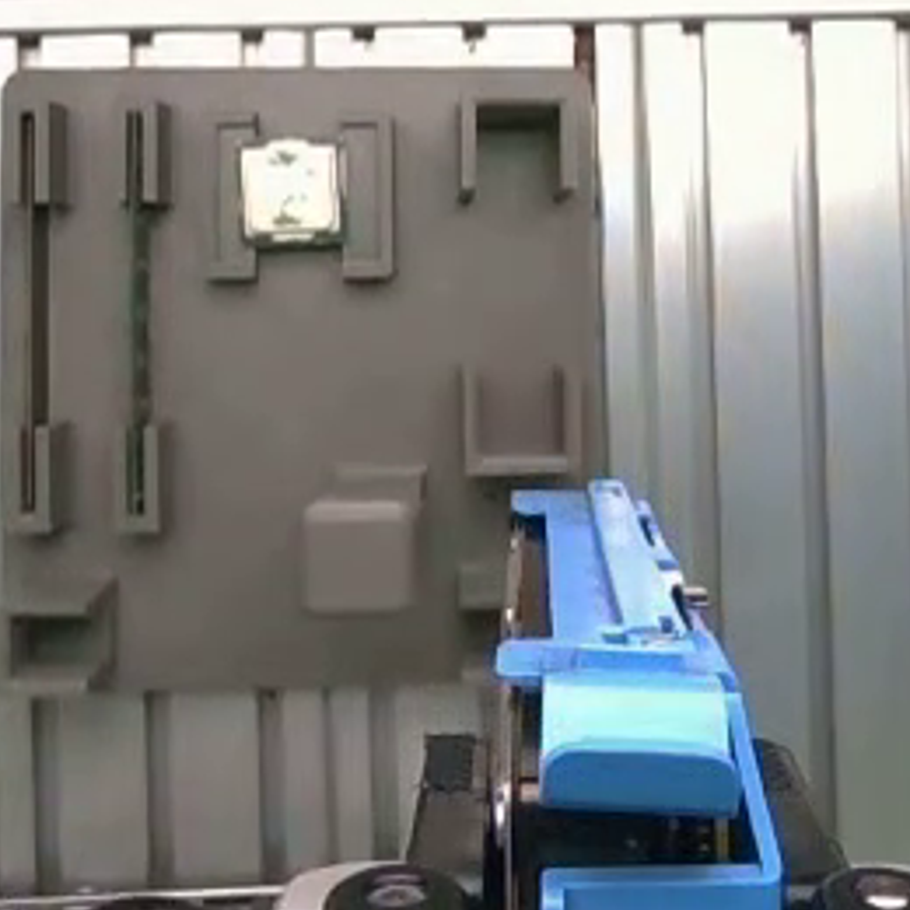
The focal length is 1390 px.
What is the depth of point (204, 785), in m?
0.49
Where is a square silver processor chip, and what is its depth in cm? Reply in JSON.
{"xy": [295, 194], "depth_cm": 47.5}
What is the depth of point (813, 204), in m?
0.51
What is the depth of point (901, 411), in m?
0.51
